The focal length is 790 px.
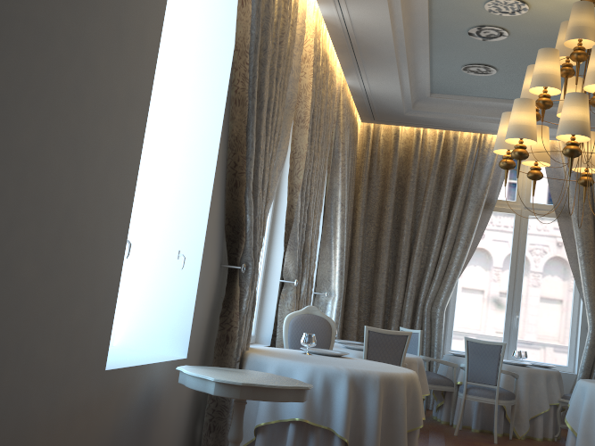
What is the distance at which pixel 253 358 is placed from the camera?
5.84 m

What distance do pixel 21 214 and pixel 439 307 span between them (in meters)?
8.82

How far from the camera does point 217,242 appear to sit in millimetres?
5848

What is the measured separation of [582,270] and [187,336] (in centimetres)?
733

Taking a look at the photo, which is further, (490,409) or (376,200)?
(376,200)

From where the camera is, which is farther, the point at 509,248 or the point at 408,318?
the point at 509,248

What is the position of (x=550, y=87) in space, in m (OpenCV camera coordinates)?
(2.14, -1.14, 6.60)

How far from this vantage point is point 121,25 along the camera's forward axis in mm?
3791

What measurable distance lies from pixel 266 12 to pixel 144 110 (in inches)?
80.6

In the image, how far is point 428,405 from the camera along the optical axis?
11199mm

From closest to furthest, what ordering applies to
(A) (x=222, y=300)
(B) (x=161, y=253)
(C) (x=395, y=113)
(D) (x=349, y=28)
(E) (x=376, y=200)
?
(B) (x=161, y=253) < (A) (x=222, y=300) < (D) (x=349, y=28) < (C) (x=395, y=113) < (E) (x=376, y=200)

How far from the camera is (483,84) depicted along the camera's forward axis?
1011cm

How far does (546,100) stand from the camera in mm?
6424

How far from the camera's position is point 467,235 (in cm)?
1139

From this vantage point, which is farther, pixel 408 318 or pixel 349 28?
pixel 408 318

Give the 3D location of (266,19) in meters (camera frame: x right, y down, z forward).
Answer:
(-0.24, -1.53, 5.89)

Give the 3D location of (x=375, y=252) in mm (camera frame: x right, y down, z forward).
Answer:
(1166, 446, 11904)

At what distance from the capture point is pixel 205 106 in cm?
566

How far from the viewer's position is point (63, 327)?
3601mm

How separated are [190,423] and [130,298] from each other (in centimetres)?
100

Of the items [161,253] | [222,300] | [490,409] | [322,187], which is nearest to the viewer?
[161,253]

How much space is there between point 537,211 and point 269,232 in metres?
5.21

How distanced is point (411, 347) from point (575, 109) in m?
4.69
